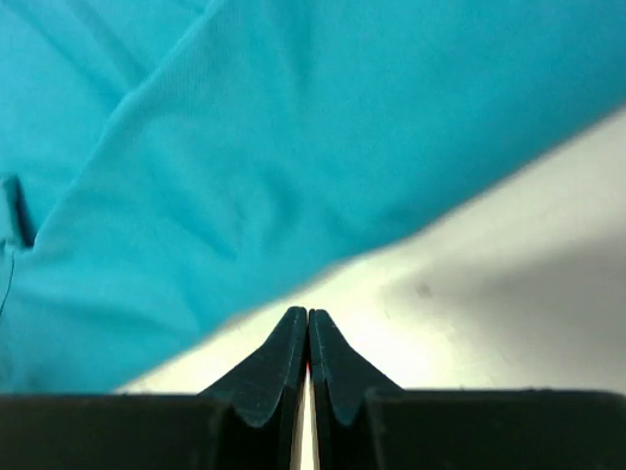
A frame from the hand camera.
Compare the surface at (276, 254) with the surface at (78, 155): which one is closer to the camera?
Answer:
The surface at (276, 254)
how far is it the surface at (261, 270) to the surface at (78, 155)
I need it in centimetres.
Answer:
13 cm
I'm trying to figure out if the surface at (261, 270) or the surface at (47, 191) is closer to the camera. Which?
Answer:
The surface at (261, 270)
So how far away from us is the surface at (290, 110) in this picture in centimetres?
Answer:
19 cm
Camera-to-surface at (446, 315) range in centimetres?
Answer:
17 cm
